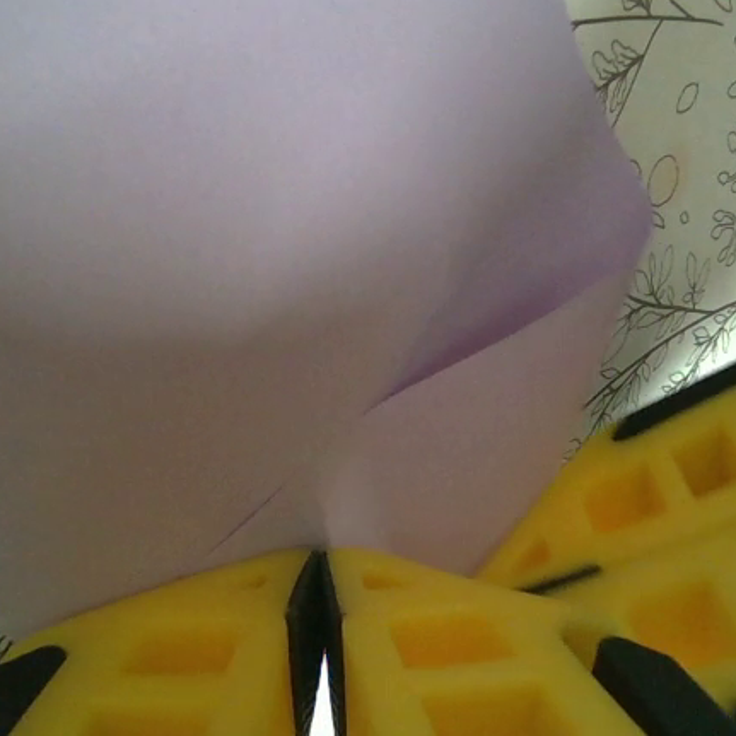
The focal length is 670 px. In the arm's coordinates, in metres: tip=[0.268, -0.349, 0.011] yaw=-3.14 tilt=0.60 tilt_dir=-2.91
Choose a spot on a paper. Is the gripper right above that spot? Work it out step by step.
Paper: pixel (135, 197)
Where the gripper would land: (327, 570)
Gap right in the image: about -0.022 m
Gap up in the image: about 0.054 m
Image right, in the arm's axes = (cos(yaw), sin(yaw)) = (cos(-3.14), sin(-3.14)) = (-1.000, -0.002)
Image up, in the arm's axes = (-sin(yaw), cos(yaw)) = (0.002, -1.000)
Move = gap right * image right + gap up * image up = -0.022 * (-1.000, -0.002) + 0.054 * (0.002, -1.000) = (0.022, -0.054) m
Target = tip + move = (0.268, -0.349) + (0.022, -0.054) = (0.290, -0.403) m
Length of the move = sqrt(0.022^2 + (-0.054)^2) = 0.058 m
Lined up (within 0.02 m)? 0.058 >= 0.02, so no
